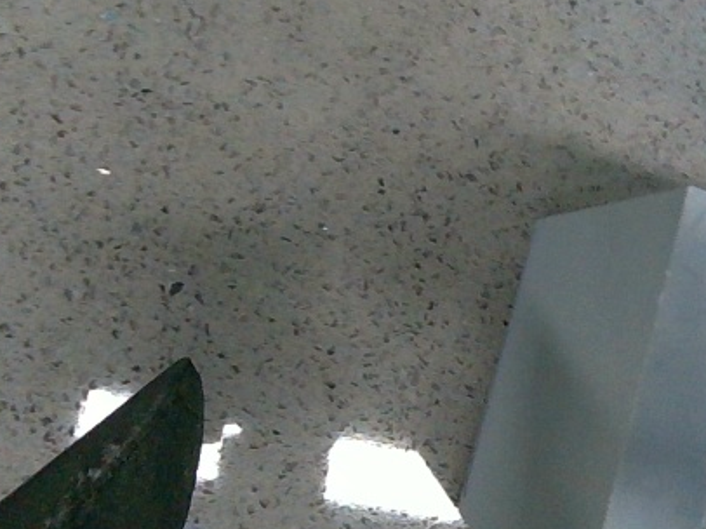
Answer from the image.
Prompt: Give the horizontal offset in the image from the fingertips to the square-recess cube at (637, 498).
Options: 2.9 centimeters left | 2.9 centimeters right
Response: 2.9 centimeters right

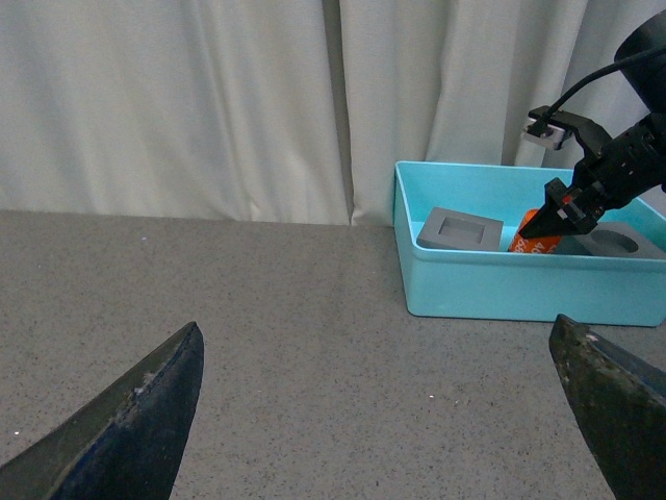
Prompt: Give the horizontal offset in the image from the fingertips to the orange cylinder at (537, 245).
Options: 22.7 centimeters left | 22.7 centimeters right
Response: 22.7 centimeters right

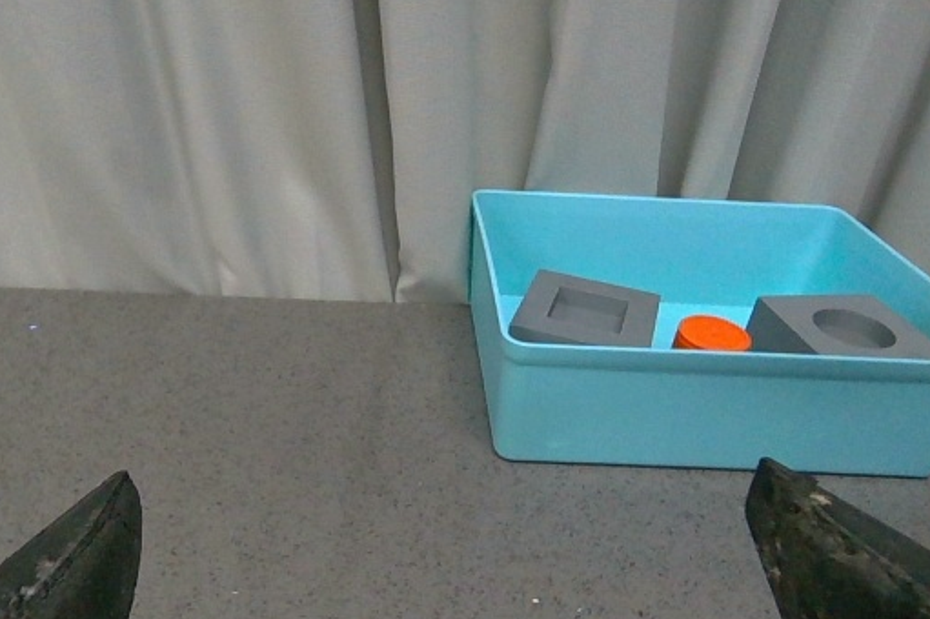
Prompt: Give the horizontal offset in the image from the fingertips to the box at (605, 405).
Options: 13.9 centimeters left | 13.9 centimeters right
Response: 13.9 centimeters right

